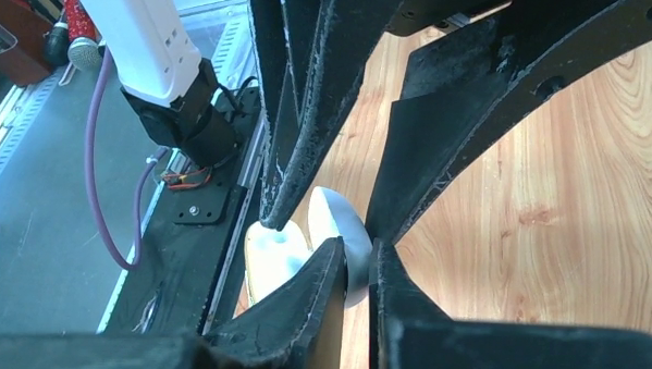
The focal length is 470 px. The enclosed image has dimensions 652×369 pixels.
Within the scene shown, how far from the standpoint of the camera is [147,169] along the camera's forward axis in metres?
0.623

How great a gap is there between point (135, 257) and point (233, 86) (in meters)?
0.261

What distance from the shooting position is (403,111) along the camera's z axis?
0.165 metres

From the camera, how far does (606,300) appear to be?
0.337m

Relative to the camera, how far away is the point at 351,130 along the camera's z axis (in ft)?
1.756

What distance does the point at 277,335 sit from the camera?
2.96 inches

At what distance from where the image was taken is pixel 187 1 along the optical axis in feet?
2.680

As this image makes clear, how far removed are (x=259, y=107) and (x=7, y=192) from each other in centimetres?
43.5

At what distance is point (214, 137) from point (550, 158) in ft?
1.177

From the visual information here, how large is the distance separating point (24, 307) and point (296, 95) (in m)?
0.603

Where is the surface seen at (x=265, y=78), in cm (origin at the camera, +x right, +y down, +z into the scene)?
(-1.9, -3.4, 15.4)

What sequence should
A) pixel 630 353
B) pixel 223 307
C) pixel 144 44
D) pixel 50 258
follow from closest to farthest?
pixel 630 353
pixel 144 44
pixel 223 307
pixel 50 258

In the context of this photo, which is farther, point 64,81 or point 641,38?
point 64,81

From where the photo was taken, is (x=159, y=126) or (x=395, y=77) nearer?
(x=159, y=126)

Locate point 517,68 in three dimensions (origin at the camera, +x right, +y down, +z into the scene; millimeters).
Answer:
(51, -31, 120)

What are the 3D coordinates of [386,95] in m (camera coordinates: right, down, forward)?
(0.072, -0.104, 0.542)

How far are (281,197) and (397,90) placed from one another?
1.393ft

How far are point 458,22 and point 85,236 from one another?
597mm

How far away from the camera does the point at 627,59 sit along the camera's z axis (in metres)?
0.438

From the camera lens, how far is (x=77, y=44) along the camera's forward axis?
798mm

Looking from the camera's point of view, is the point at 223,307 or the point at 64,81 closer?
the point at 223,307

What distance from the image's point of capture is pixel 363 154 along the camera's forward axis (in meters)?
0.511

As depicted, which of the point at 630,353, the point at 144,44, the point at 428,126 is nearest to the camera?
the point at 630,353
